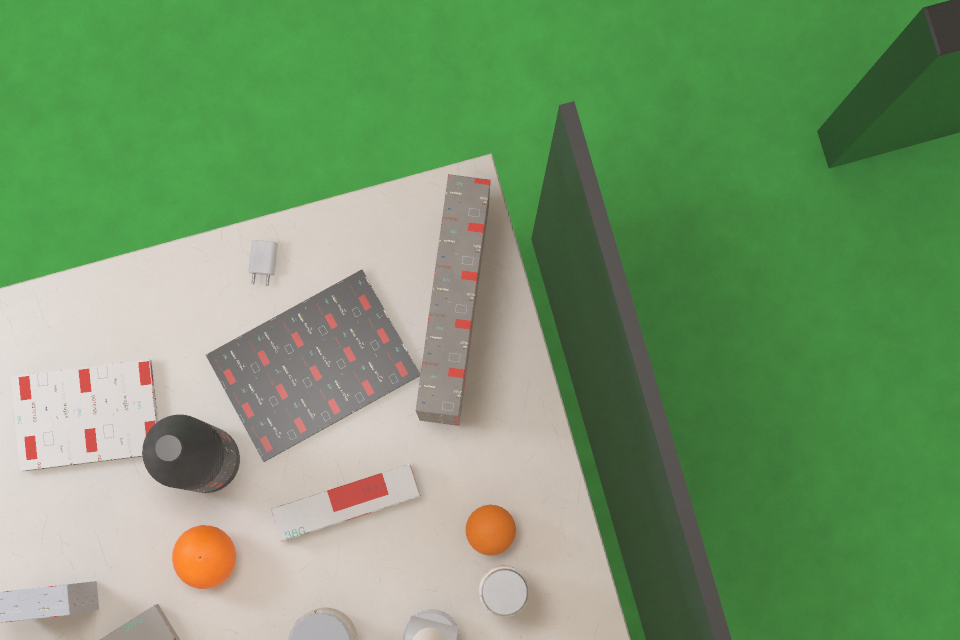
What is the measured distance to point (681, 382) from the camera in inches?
132.41

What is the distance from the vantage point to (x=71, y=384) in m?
2.41

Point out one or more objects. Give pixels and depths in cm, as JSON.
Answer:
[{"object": "book", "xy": [313, 365], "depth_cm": 242.5}, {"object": "plug", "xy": [263, 259], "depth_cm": 243.2}]

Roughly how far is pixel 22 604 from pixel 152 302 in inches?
17.55

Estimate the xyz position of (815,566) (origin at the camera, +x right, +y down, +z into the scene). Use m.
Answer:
(0.608, 0.446, 3.325)

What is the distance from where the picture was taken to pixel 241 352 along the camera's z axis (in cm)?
242.6

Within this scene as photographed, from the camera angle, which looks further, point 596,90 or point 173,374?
point 596,90

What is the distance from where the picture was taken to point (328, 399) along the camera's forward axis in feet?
7.94

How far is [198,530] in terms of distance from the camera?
2.35m

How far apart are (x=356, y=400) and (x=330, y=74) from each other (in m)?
1.16

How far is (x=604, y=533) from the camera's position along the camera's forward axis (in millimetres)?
3330

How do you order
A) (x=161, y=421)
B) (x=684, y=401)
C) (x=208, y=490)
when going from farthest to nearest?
(x=684, y=401) > (x=208, y=490) > (x=161, y=421)

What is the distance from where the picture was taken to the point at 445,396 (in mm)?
2240

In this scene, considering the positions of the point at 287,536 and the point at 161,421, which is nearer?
the point at 161,421

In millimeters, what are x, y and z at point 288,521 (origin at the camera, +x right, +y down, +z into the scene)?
(-248, 261, 2373)

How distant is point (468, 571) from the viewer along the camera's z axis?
2.40 metres

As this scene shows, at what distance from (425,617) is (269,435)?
0.31 meters

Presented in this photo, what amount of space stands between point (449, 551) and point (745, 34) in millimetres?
1436
